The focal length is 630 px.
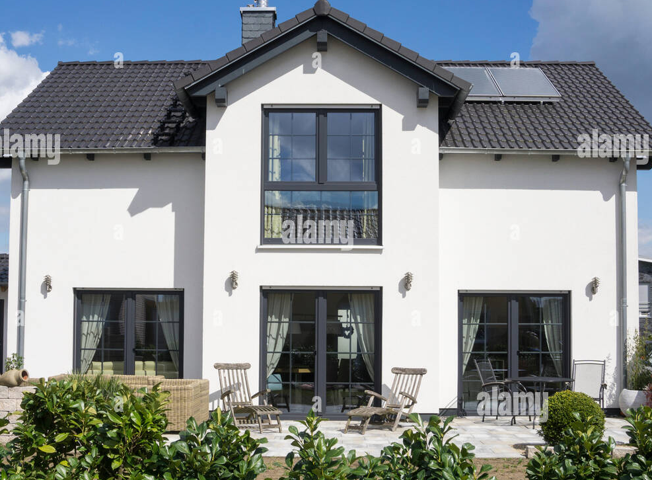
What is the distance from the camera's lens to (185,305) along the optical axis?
1139 centimetres

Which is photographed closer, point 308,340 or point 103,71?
point 308,340

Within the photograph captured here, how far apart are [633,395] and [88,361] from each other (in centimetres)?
981

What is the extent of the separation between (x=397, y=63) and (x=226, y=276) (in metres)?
4.65

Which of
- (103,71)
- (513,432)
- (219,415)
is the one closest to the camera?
(219,415)

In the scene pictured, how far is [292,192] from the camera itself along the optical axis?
35.8 ft

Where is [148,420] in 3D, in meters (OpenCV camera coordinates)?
(-1.12, 1.14, 3.93)

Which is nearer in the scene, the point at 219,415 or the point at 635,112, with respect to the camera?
the point at 219,415

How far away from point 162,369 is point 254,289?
96.4 inches

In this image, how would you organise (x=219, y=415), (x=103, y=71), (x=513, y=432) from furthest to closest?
(x=103, y=71), (x=513, y=432), (x=219, y=415)

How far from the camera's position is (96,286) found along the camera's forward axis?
452 inches

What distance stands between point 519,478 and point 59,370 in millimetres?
8356

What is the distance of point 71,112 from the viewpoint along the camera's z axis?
40.8ft

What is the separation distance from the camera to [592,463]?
149 inches

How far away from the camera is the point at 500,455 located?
8156mm

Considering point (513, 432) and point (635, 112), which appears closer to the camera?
point (513, 432)

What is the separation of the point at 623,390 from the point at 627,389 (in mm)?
77

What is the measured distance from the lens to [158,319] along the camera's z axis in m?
11.5

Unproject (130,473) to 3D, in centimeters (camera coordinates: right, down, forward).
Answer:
(-119, 141, 374)

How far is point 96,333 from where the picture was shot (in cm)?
1151

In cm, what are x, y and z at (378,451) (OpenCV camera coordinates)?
(69, 280, 824)

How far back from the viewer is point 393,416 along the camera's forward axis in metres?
10.4

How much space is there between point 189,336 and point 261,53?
5132 millimetres
